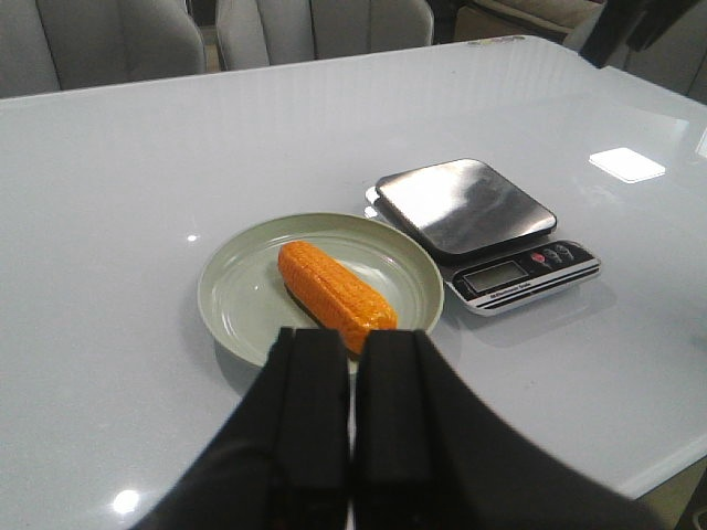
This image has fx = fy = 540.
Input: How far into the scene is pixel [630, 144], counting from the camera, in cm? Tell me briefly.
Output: Looking through the camera, pixel [630, 144] is about 73.4cm away.
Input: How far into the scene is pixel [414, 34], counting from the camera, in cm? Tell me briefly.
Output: Looking through the camera, pixel [414, 34] is about 118.4cm away.
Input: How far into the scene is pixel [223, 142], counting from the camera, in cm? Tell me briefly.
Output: Looking through the camera, pixel [223, 142] is about 68.9cm away.
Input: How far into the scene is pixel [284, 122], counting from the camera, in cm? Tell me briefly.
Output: Looking through the camera, pixel [284, 122] is about 74.7cm away.
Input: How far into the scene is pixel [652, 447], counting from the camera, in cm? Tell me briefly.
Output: Looking through the camera, pixel [652, 447] is about 36.5cm away.
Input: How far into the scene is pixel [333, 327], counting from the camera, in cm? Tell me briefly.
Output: Looking through the camera, pixel [333, 327] is about 40.1cm away.
